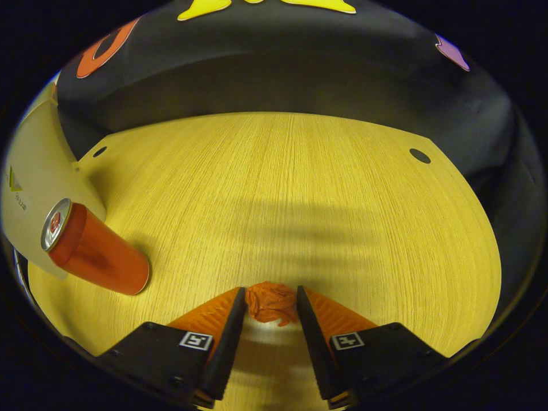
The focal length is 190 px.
A string stretched from the crumpled paper located at <270, 303> to pixel <308, 234> would measure 8.9 cm.
Pixel <417, 224> lies at roughly 18.4 cm from the camera.
The camera is separated from pixel <194, 283> by 14.5 cm.
The crumpled paper located at <270, 303> is at a depth of 11.9 cm.
Measured in 3D, the distance from pixel <253, 317> to pixel <194, 283> is 6.9 cm.
In this image, the depth of pixel <253, 317> is roughly 11.3 cm.
From where the picture was taken, pixel <308, 234> is about 18.1 cm away.
From pixel <417, 224> to pixel <221, 135> it is 36.9 cm.
